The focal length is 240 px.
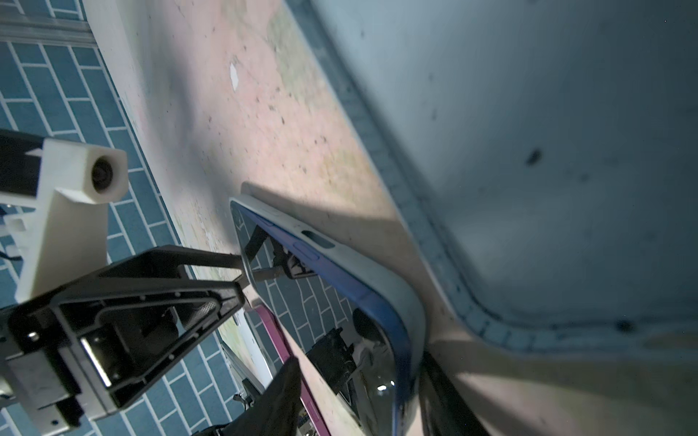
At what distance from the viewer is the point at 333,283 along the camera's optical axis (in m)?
0.085

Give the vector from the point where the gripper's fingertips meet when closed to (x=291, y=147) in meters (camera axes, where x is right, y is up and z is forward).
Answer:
(-0.028, 0.085, 0.018)

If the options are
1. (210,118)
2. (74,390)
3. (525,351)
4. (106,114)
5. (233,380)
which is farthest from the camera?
(233,380)

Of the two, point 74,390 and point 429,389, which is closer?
point 429,389

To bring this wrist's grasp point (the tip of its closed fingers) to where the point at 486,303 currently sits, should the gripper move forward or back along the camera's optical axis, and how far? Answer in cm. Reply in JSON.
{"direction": "back", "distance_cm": 2.5}

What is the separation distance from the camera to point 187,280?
139 mm

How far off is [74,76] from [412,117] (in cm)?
82.0

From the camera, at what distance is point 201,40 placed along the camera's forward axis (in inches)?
5.75

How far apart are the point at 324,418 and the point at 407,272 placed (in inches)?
7.38

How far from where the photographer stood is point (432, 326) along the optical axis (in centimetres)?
8.7

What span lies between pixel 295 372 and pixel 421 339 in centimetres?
4.5

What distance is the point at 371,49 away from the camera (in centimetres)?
6.8

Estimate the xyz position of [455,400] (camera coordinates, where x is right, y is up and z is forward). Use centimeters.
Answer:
(2.9, -4.7, 7.1)

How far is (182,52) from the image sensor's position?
0.572 ft

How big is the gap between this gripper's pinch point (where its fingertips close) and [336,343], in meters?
0.031

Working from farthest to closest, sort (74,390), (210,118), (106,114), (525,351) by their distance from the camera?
(106,114) > (210,118) > (74,390) > (525,351)

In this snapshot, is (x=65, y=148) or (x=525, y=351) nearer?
(x=525, y=351)

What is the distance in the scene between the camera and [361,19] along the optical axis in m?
0.067

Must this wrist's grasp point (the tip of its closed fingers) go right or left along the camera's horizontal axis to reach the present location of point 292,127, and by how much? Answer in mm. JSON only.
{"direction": "left", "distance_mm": 26}

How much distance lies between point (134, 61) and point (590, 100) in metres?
0.445

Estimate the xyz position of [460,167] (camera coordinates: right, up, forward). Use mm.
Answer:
(27, 14, 62)

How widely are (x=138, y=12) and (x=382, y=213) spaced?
0.986 feet

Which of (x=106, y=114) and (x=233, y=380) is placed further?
(x=233, y=380)

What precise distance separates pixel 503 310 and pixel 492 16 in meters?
0.063

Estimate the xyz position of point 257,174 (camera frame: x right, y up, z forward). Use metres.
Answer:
(-0.058, 0.030, 0.148)

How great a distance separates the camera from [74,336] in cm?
11.0

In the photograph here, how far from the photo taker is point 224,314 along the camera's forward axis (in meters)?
0.146
